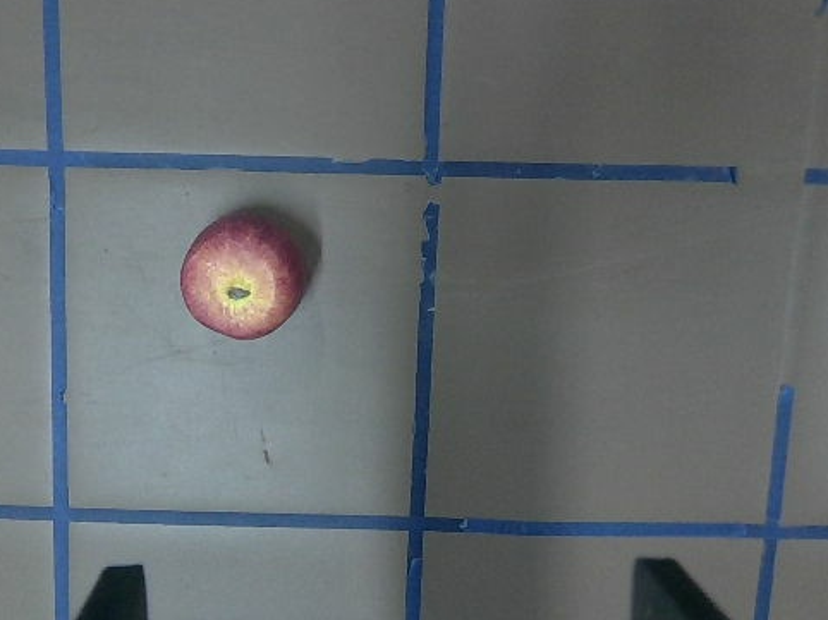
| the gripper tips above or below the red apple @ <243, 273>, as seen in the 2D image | below |
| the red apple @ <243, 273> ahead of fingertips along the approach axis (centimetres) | 29.8 |
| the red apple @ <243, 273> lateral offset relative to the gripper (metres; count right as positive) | -0.060 |
